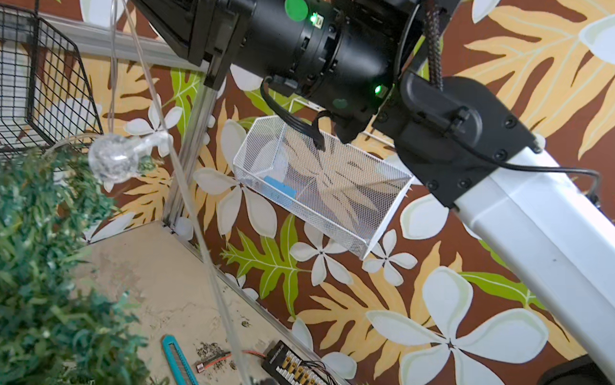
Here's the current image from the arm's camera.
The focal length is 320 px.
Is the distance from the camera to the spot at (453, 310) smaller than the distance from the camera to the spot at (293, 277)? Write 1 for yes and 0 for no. 1
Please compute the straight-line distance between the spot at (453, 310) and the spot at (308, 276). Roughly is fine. About 28 centimeters.
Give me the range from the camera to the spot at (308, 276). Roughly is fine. Depth: 71 centimeters.
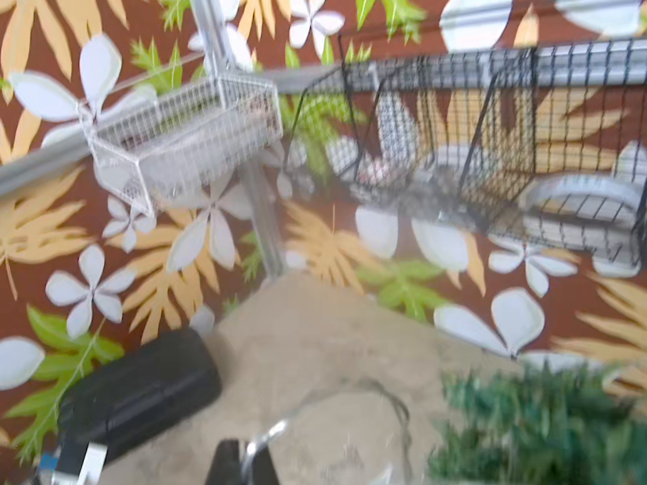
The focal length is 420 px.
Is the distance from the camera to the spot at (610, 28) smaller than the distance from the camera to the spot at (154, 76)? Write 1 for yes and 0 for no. 1
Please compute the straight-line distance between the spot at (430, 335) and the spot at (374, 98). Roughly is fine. About 36 centimeters.
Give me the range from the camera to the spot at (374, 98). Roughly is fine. Depth: 59 centimeters.
